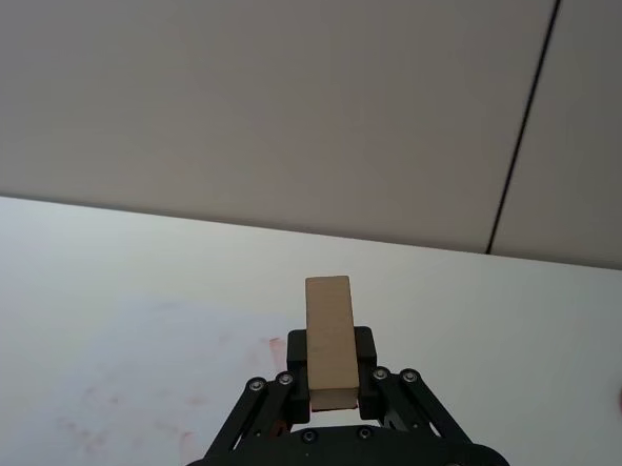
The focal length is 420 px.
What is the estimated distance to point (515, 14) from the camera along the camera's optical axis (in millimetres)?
302

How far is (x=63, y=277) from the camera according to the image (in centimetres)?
43.7

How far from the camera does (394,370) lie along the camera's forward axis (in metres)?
0.337

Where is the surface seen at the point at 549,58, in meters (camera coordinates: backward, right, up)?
(-0.314, 0.184, 0.135)

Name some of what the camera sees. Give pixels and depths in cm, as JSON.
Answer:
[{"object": "stamp", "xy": [329, 330], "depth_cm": 16.4}]

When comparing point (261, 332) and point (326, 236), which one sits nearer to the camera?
point (261, 332)

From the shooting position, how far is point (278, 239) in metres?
0.466

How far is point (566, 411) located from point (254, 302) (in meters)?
0.272

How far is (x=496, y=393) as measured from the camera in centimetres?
31.7

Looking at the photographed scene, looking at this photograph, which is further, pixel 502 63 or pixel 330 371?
pixel 502 63

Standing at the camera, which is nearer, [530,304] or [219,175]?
[530,304]

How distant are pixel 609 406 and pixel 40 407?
43.6cm

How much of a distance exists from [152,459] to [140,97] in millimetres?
334

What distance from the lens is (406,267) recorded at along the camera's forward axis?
0.425m

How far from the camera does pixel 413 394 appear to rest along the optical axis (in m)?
0.146

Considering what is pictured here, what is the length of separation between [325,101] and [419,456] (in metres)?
0.328

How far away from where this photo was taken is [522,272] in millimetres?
412

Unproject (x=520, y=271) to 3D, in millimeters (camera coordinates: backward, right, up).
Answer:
(-413, 212, -39)
